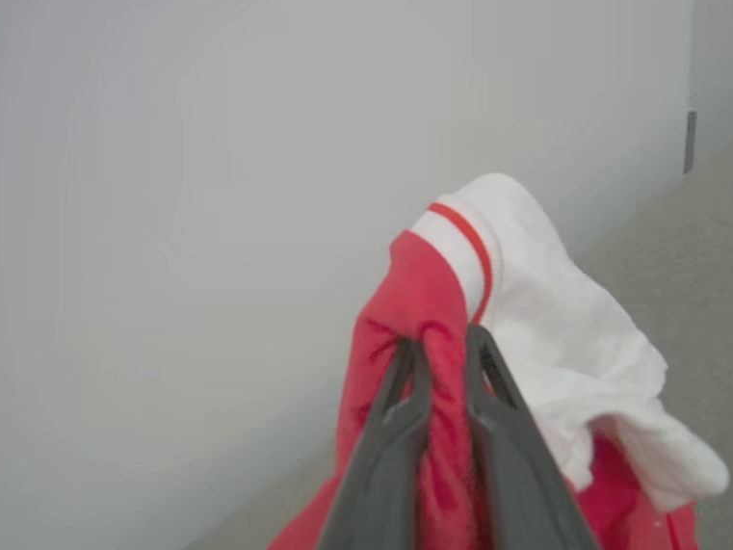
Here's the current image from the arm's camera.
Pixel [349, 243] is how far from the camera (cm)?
Somewhere near 47.4cm.
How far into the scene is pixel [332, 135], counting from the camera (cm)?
The camera is 41.3cm from pixel [332, 135].
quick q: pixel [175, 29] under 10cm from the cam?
no
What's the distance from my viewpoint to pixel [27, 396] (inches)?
That's 16.9in.
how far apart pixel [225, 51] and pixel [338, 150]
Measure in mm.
Estimated: 114mm.
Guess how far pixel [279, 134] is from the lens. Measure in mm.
About 397mm.
